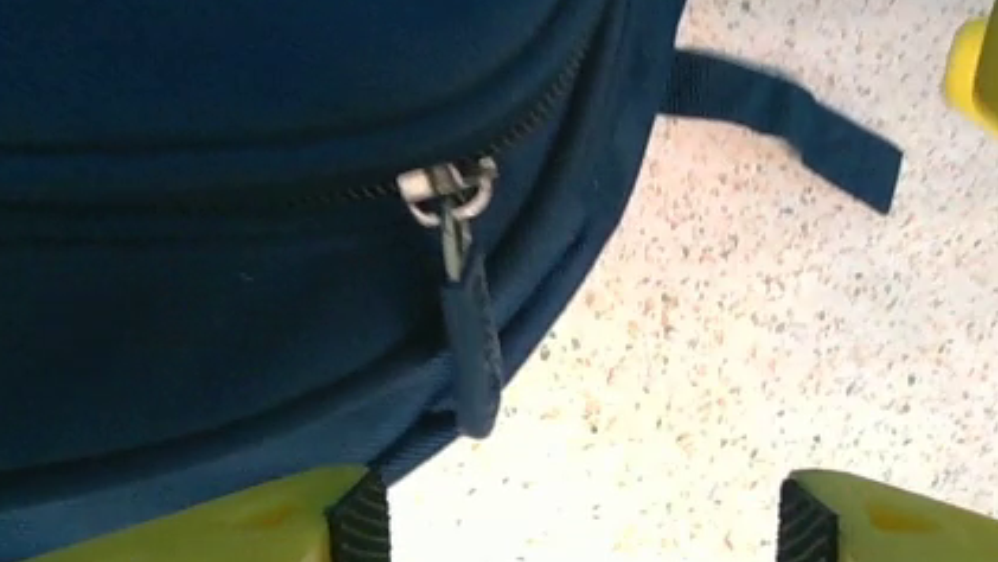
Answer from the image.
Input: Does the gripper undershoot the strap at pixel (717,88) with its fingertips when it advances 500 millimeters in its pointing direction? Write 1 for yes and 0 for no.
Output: 0
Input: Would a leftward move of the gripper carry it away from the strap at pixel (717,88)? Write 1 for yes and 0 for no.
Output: 1
